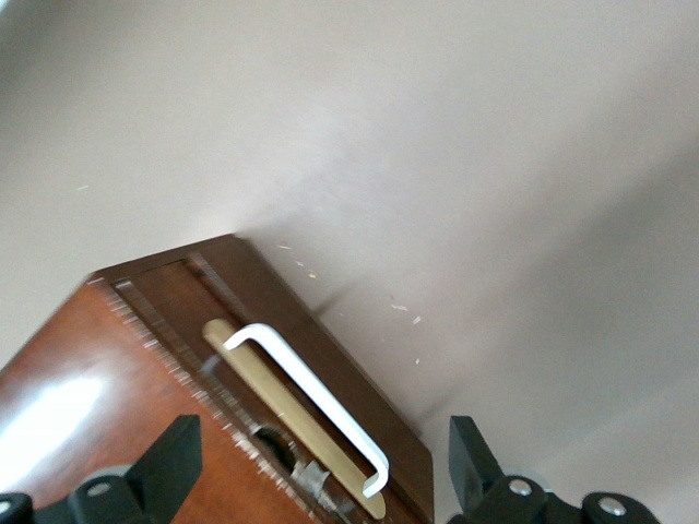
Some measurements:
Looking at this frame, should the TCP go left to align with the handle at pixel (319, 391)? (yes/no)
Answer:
Yes.
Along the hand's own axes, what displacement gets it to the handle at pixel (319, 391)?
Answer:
15 millimeters left, 45 millimeters down, 150 millimeters forward.
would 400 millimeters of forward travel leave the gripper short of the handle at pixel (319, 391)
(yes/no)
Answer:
No.
